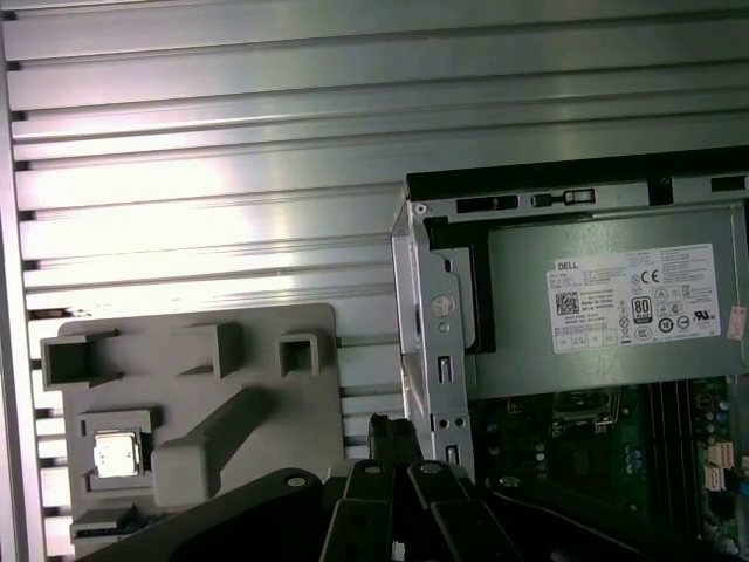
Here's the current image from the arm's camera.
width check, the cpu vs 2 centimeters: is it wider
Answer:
yes
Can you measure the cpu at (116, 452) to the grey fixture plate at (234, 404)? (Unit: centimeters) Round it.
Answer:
12
